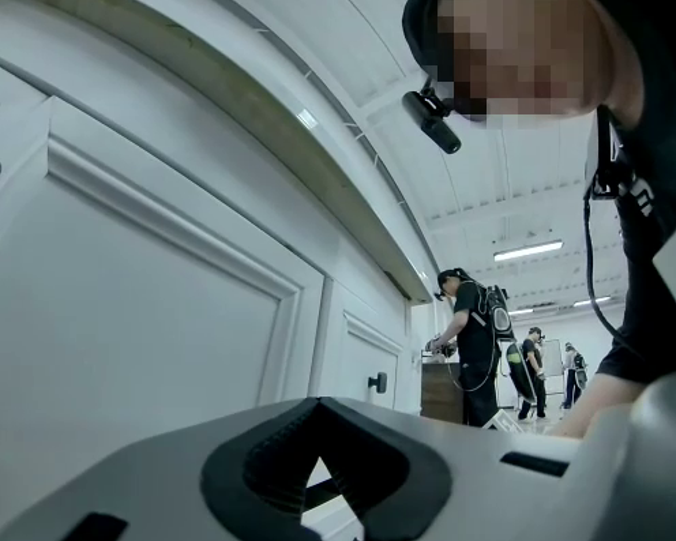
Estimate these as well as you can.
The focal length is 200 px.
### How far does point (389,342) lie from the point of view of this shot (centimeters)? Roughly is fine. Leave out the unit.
34

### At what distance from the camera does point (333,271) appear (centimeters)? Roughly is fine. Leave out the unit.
24

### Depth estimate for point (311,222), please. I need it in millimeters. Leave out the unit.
231

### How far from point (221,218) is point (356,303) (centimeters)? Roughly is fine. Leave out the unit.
19

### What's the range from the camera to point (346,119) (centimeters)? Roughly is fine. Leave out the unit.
191

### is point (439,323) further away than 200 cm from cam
yes

